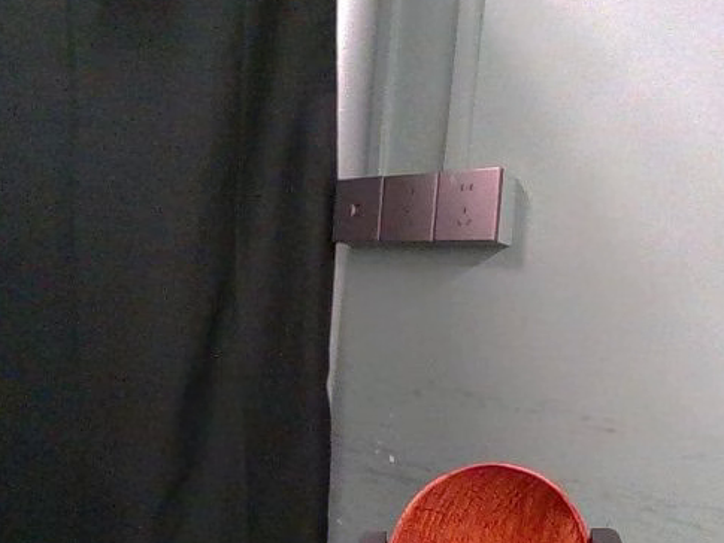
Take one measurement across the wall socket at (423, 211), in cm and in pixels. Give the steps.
Actual span: about 8.4 cm
Opposite edges: (423, 175), (423, 242)
Apparent span = 242 - 175 = 67 px
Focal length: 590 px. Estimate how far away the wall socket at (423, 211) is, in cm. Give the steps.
Distance from the camera = focal length * actual span / apparent span = 590 * 8.4 / 67 = 74.0 cm
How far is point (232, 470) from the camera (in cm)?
81.6
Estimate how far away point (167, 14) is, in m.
0.70
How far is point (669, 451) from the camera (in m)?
0.62
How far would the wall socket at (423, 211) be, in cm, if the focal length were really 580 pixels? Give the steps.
Distance from the camera = focal length * actual span / apparent span = 580 * 8.4 / 67 = 72.7 cm
